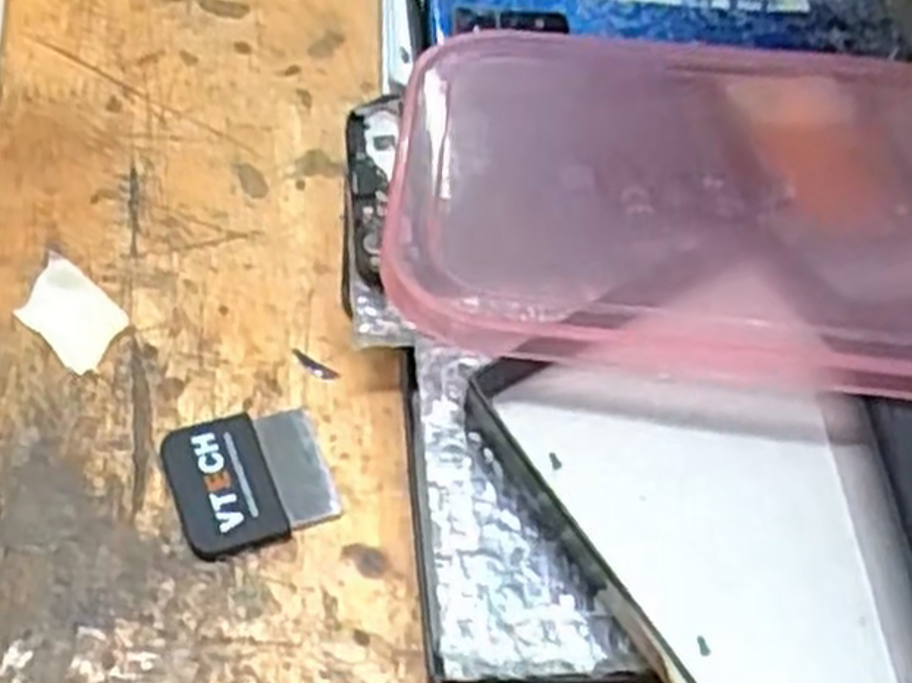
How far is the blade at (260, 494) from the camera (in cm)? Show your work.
Endpoints: (173, 503), (321, 454)
Physical size ≈ 4.1 cm
Size in the image = √((321 - 173)² + (503 - 454)²) = 156 px
Focal length ≈ 1100 px
Depth = focal length · physical size / size in the image = 1100 · 4.1 / 156 = 28.9 cm
